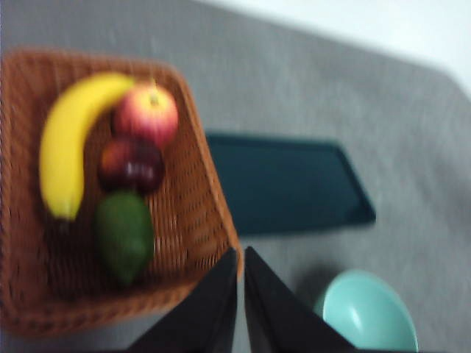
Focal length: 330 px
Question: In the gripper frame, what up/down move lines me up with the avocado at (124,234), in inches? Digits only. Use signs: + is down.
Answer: 3.0

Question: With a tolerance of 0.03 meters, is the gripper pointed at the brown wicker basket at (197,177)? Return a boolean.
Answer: False

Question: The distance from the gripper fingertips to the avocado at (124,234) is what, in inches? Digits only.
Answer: 7.6

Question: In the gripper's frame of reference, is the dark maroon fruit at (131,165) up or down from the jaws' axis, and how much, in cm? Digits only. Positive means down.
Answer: 3.3

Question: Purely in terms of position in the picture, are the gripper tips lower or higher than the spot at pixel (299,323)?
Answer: Higher

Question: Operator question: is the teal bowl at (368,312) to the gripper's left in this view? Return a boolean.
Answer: False

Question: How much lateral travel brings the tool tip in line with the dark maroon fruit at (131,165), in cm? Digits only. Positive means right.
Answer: -10.7

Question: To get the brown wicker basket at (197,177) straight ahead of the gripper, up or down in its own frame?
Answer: down

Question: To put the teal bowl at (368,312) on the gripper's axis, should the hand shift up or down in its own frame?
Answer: down

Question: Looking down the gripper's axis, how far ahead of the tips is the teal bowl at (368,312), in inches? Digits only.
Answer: 8.5

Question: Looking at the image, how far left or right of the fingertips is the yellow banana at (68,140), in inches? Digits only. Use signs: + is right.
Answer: -6.5

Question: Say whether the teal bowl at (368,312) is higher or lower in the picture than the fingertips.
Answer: Lower

